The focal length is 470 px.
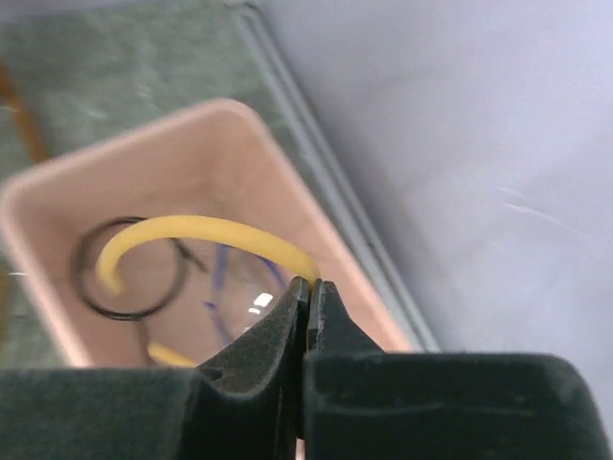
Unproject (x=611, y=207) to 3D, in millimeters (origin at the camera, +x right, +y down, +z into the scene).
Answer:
(213, -16, 310)

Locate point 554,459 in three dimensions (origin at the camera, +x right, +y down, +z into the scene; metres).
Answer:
(0.017, 0.015, 0.030)

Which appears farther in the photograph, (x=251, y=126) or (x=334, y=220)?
(x=334, y=220)

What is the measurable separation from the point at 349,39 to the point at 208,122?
0.663ft

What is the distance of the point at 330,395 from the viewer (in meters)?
0.03

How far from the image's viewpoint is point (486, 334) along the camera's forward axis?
485 millimetres

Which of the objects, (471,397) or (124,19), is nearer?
(471,397)

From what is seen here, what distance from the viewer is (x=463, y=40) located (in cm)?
37.1

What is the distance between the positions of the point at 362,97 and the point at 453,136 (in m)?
0.14

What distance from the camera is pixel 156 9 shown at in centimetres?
60.1

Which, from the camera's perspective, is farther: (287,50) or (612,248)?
(287,50)

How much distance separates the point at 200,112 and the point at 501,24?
248 millimetres

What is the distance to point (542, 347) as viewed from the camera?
0.42 metres

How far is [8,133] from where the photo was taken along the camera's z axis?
1.640ft

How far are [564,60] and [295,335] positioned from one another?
301mm

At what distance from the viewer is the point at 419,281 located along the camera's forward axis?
1.840 ft

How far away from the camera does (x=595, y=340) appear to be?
1.193 ft

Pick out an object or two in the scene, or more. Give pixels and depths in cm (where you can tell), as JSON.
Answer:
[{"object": "amber tubing", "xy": [193, 230]}, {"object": "pink bin", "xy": [32, 193], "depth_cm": 34.9}, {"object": "black wire ring", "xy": [127, 273]}]
